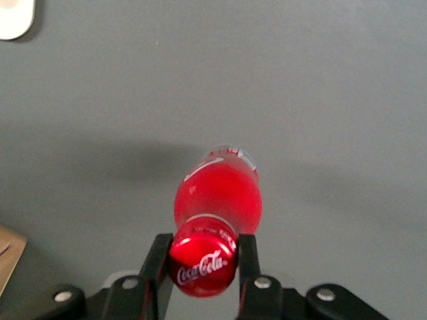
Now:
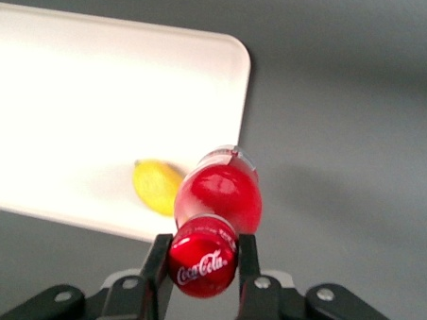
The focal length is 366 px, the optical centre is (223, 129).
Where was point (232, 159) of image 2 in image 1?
moved
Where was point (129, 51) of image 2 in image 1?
out of view
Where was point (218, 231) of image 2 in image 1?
moved
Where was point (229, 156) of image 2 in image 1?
moved
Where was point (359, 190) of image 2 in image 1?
out of view
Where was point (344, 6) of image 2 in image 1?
out of view
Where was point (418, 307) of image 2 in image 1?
[222, 96]
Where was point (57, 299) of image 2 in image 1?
on the gripper
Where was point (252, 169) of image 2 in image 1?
moved
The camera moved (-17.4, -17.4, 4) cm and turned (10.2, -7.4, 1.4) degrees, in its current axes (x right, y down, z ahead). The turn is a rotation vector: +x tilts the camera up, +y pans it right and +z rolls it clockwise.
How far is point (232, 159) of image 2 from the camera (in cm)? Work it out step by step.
Match in image 1: it moved, so can't triangulate
Depth ≈ 21.4 cm
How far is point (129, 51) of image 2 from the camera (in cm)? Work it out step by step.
Match in image 1: out of view, so can't triangulate
Depth ≈ 45.9 cm
